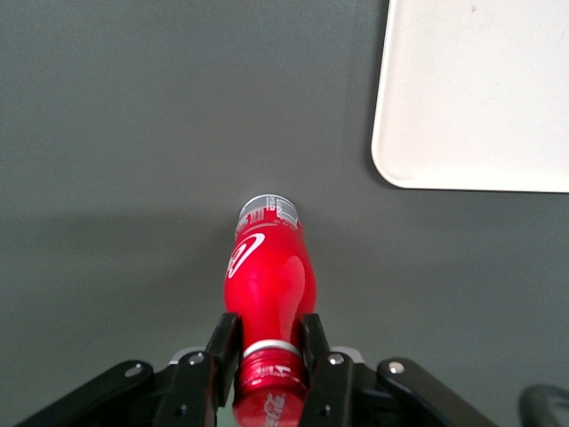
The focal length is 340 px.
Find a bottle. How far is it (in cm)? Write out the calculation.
Pixel: (269, 277)
Opposite edges: (228, 310), (312, 310)
Span in pixels = 312 − 228 = 84 px
Physical span ≈ 4.4 cm
Distance from the camera = focal length × physical span / span in pixels = 340 × 4.4 / 84 = 17.8 cm
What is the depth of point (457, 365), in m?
0.379
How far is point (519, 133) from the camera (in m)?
0.297
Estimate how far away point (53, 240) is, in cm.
27.7
